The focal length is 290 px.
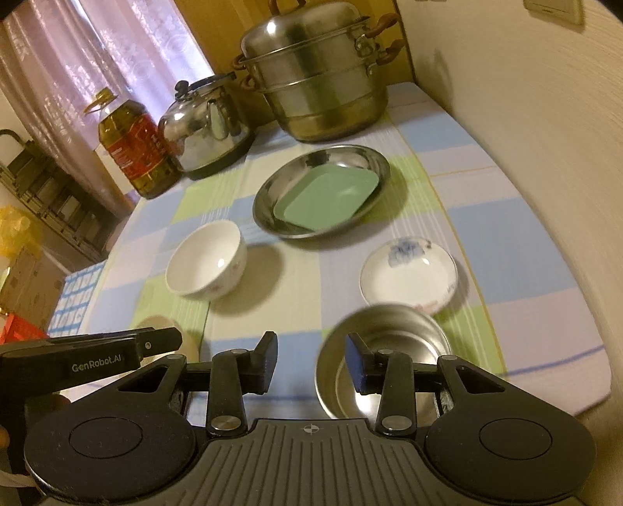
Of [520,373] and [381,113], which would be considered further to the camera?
[381,113]

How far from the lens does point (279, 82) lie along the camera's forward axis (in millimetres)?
472

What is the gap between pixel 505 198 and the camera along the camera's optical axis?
1.065 ft

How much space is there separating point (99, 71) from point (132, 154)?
1.341 m

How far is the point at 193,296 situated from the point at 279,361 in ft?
0.444

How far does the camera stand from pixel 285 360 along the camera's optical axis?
306 millimetres

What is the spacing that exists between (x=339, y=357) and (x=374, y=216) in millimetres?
207

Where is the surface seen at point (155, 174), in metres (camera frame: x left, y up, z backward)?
(0.423, 0.261, -0.689)

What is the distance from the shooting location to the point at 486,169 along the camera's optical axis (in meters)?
0.368

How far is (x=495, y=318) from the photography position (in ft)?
0.808

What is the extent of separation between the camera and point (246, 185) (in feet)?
1.894

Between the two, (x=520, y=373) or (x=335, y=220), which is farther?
(x=335, y=220)

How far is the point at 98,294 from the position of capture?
54.9 cm

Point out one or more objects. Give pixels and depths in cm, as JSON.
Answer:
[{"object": "steel bowl", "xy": [409, 342], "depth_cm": 26.6}, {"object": "steel kettle", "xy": [206, 127], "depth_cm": 59.0}, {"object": "white bowl", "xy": [205, 265], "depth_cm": 41.3}, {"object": "big steel steamer pot", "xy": [315, 78], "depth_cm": 44.6}, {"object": "round steel plate", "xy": [269, 195], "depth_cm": 46.7}, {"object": "oil bottle", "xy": [134, 150], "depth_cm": 61.8}]

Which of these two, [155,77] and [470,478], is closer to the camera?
[470,478]

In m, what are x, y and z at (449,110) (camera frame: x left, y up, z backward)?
(-0.301, 0.344, -0.509)

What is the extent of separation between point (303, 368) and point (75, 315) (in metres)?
1.428

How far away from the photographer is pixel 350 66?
42.8 cm
